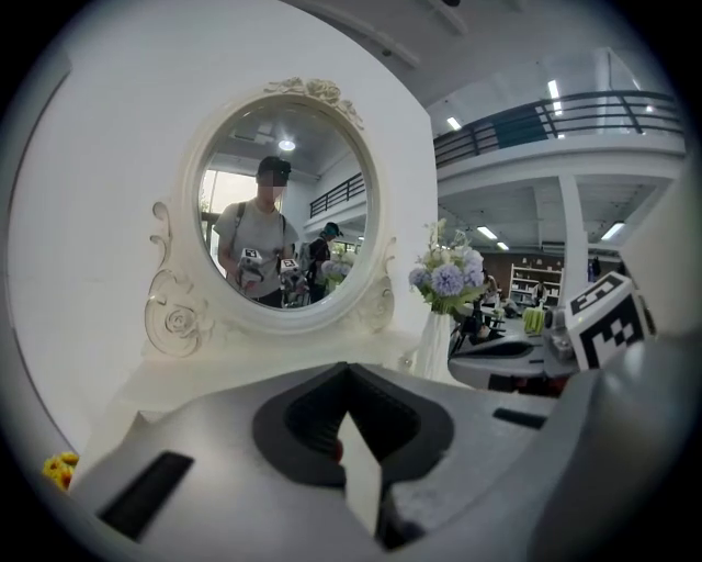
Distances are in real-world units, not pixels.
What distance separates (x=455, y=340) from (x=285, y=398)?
2429 millimetres

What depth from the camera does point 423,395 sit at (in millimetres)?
63

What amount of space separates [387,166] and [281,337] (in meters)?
0.600

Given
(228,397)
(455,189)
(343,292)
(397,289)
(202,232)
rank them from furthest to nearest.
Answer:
1. (455,189)
2. (397,289)
3. (343,292)
4. (202,232)
5. (228,397)

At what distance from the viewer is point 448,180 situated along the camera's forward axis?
2444 millimetres

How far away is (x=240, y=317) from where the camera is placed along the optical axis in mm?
295

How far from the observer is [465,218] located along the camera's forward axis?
373.0 centimetres

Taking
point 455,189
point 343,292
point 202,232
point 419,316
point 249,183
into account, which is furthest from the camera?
point 455,189

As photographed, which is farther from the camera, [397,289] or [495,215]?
[495,215]

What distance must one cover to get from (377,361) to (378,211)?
1.359 feet

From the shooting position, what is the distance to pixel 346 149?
17.23 inches

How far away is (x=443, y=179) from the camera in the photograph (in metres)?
2.485

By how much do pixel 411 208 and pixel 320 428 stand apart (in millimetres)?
673

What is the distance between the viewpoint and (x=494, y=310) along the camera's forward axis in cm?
247.0

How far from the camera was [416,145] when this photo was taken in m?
0.592

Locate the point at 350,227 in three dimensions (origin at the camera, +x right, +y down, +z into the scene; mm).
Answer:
(1, -158, 476)

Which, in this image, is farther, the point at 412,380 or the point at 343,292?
the point at 343,292

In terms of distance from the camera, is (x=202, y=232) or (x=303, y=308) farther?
(x=303, y=308)

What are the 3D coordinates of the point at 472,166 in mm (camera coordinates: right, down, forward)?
(1932, -1822, 1957)

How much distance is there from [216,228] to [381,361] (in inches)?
18.25

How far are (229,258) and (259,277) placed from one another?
76 millimetres

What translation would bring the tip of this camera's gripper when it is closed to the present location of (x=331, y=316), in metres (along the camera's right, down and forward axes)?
(-0.055, 0.038, 0.307)

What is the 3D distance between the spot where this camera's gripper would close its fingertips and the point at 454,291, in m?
0.251

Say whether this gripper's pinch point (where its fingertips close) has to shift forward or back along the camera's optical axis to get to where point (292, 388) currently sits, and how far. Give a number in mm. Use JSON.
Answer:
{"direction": "back", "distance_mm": 39}

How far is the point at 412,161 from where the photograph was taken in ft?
1.896

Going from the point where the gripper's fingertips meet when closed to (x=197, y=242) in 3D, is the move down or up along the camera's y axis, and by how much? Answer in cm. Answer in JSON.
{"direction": "up", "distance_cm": 12.5}

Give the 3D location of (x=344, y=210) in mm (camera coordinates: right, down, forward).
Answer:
(-15, -208, 463)
